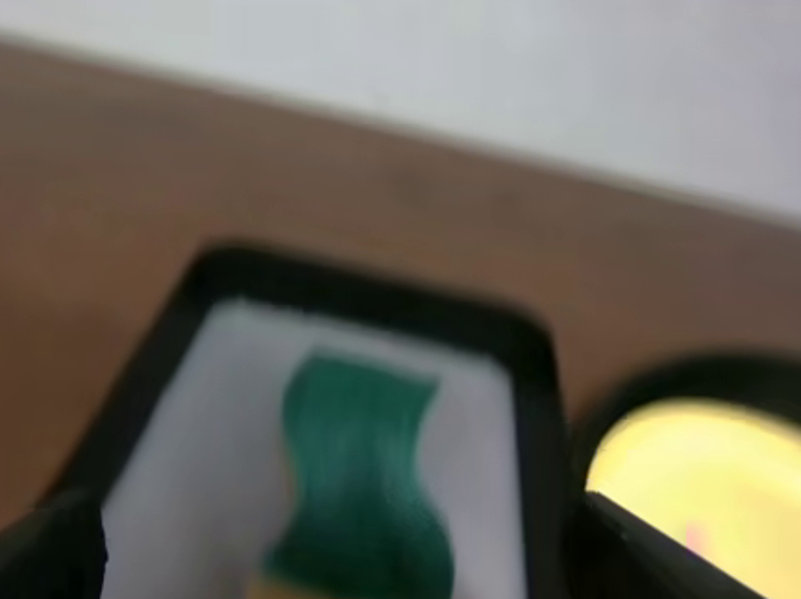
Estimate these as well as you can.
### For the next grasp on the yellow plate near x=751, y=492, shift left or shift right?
right

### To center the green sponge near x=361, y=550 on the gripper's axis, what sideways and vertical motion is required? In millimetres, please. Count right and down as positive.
9, 97

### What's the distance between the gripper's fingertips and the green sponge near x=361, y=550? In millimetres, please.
127

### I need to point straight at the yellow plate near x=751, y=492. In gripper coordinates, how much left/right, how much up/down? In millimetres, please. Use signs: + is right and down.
204, 137

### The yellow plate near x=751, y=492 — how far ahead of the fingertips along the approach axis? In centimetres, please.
15.3

